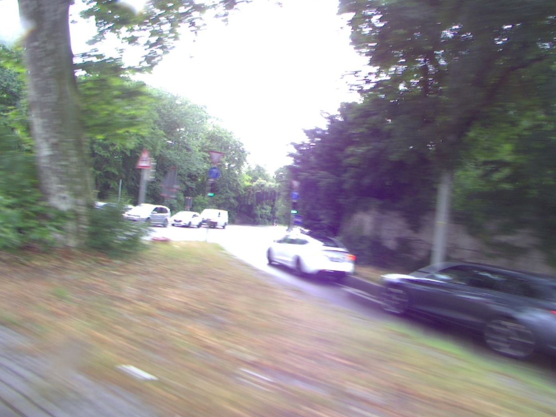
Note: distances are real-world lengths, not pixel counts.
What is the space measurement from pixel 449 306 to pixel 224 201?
63.3 metres

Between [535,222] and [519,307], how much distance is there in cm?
868

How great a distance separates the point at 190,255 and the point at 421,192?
35.6 feet

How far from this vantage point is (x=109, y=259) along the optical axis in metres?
9.12

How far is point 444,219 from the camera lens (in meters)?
14.5

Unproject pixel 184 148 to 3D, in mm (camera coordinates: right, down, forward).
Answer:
(-15942, -9780, 68481)

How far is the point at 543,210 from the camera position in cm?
1306

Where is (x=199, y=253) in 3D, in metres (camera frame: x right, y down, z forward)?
(-2.59, 1.46, 13.03)

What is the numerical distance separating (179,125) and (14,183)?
53211 mm

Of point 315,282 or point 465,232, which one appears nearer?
point 315,282

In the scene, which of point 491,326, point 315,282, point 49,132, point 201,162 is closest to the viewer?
point 491,326

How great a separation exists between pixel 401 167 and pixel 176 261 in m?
12.3

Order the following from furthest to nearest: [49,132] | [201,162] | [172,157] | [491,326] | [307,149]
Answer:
[201,162] > [172,157] > [307,149] > [49,132] > [491,326]

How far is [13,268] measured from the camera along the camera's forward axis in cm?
719

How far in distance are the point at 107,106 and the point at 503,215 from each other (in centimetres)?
1303

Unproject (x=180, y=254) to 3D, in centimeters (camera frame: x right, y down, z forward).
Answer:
(-304, 139, 1238)

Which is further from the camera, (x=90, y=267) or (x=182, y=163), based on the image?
(x=182, y=163)

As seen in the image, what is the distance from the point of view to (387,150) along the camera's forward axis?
55.9ft

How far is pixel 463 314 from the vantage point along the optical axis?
714 centimetres

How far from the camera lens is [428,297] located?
7847mm

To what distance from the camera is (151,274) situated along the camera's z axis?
26.7 feet

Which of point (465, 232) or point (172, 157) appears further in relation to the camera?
point (172, 157)

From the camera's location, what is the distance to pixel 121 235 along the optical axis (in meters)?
9.97
